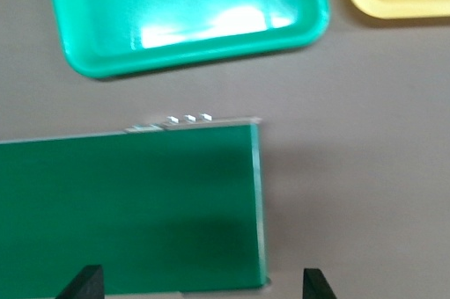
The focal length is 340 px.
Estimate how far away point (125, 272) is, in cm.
30.9
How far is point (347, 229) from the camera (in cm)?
37.1
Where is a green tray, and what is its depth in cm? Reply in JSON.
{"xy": [183, 2], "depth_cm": 33.5}
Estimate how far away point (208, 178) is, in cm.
29.4
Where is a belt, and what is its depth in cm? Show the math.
Position in the image: (104, 213)
Opposite edges: (96, 134), (107, 293)
Size in pixels = √((107 − 96)² + (293 − 134)²) = 159 px
Real size ≈ 14.7 cm
Depth = focal length × real size ÷ size in pixels = 340 × 14.7 ÷ 159 = 31.4 cm
